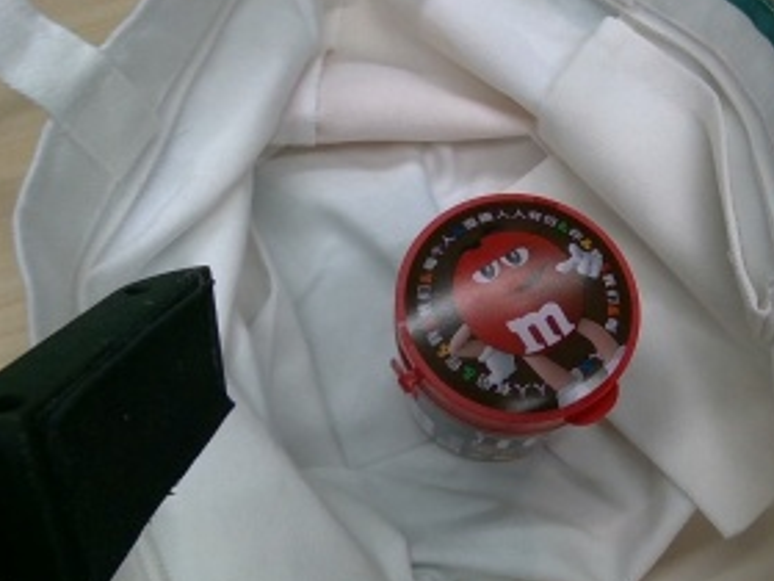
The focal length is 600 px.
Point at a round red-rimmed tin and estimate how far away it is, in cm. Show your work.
Position in the image: (515, 289)
Edge pixels: (395, 322), (638, 332)
Apparent span = sqrt((638 - 395)^2 + (332 - 322)^2) = 243 px
Actual span ≈ 6.3 cm
Distance from the camera = focal length * actual span / apparent span = 600 * 6.3 / 243 = 15.6 cm
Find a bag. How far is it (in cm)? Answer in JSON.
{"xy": [286, 114], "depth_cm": 23.1}
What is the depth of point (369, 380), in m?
0.23
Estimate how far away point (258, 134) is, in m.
0.21
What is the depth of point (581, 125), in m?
0.22
